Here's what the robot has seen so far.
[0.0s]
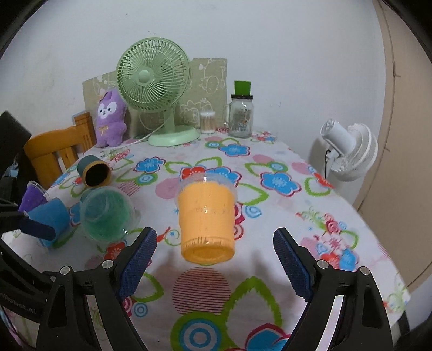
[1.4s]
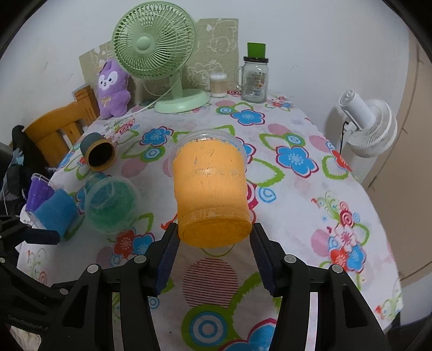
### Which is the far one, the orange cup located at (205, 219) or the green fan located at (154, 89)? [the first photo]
green fan

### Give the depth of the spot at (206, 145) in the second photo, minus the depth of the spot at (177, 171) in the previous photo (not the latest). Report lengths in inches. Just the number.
-8.4

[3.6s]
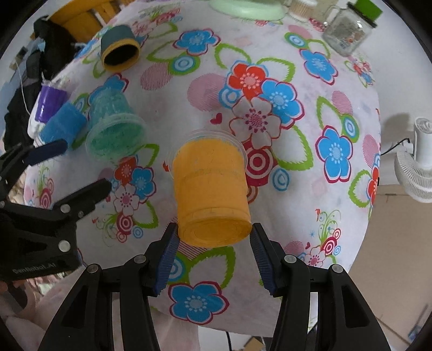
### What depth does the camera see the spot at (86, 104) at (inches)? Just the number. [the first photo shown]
19.1

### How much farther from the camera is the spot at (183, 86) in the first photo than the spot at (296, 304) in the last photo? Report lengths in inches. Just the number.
12.6

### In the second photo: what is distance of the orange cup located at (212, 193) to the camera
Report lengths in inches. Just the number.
4.1

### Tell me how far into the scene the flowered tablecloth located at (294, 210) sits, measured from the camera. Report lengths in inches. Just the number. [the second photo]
7.9

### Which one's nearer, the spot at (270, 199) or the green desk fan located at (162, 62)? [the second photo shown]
spot at (270, 199)

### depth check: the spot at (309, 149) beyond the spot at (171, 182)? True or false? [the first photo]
True.

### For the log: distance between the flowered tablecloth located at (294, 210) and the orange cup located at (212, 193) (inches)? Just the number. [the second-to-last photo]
5.8

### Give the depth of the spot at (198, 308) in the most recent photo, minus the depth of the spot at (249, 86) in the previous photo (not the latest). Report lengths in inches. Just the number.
-8.4

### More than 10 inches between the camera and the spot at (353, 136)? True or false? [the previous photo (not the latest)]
True.

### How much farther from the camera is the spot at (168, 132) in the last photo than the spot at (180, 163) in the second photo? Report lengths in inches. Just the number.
2.8

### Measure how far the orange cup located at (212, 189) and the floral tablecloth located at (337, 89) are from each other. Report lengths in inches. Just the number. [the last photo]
11.5

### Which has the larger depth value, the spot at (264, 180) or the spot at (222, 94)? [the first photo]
spot at (222, 94)

